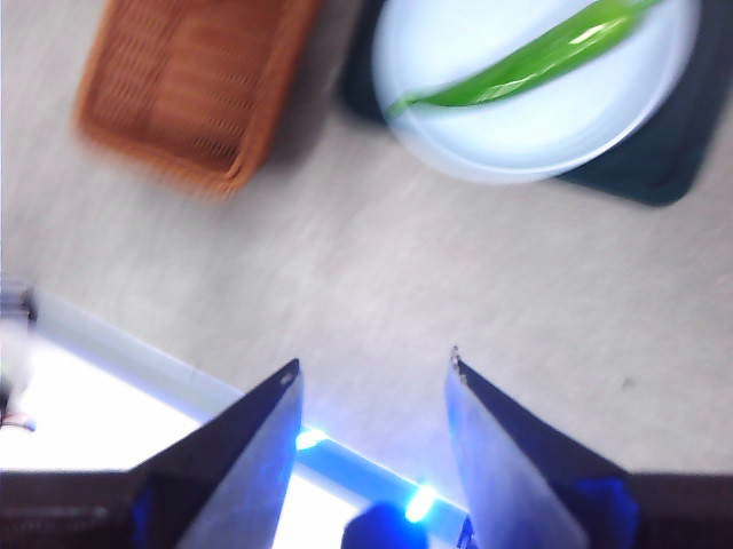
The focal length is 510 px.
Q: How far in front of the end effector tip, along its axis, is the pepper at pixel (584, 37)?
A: 25.7 centimetres
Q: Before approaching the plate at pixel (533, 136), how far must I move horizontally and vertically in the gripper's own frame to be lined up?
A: right by 11.1 centimetres, then up by 3.0 centimetres
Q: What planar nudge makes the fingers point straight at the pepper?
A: right by 13.2 centimetres, then up by 9.3 centimetres
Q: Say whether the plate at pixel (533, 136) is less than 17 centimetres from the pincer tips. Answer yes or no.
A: no
